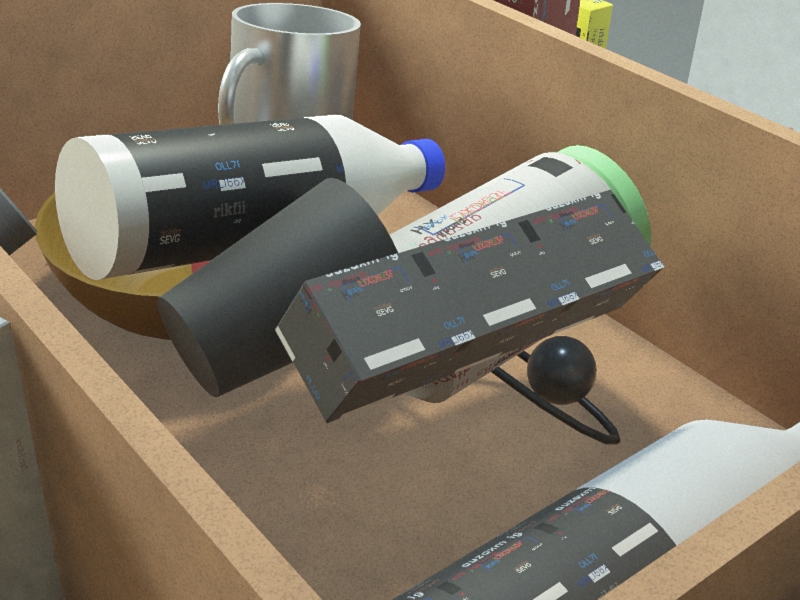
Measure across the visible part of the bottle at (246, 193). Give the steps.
Actual span ≈ 21.7 cm
Edges: (57, 211), (443, 175)
Span in the image = √((443 - 57)² + (211 - 175)²) = 388 px
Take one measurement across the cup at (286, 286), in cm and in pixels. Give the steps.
Actual span ≈ 11.2 cm
Edges: (183, 360), (380, 220)
Span in the image = √((380 - 183)² + (360 - 220)²) = 242 px
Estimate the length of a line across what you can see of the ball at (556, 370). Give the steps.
Actual span ≈ 3.9 cm
Edges: (527, 370), (596, 370)
Span in the image = 596 - 527 = 69 px
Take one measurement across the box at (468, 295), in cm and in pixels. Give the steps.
Actual span ≈ 5.8 cm
Edges: (446, 239), (493, 357)
Span in the image = √((493 - 446)² + (357 - 239)²) = 127 px
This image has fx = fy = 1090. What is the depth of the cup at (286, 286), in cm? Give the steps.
Distance from the camera = focal length · actual span / span in the image = 1090 · 11.2 / 242 = 50.4 cm
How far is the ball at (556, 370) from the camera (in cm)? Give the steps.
Distance from the camera = focal length · actual span / span in the image = 1090 · 3.9 / 69 = 61.6 cm
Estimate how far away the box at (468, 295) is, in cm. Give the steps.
Distance from the camera = focal length · actual span / span in the image = 1090 · 5.8 / 127 = 49.8 cm
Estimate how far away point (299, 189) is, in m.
0.546
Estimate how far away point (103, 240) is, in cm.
50.0
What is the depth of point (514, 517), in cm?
57.2
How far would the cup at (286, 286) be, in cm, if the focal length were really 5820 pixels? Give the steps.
Distance from the camera = focal length · actual span / span in the image = 5820 · 11.2 / 242 = 269.4 cm
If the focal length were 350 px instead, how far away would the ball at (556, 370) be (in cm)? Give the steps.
Distance from the camera = focal length · actual span / span in the image = 350 · 3.9 / 69 = 19.8 cm
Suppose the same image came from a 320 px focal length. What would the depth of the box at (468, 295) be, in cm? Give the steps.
Distance from the camera = focal length · actual span / span in the image = 320 · 5.8 / 127 = 14.6 cm
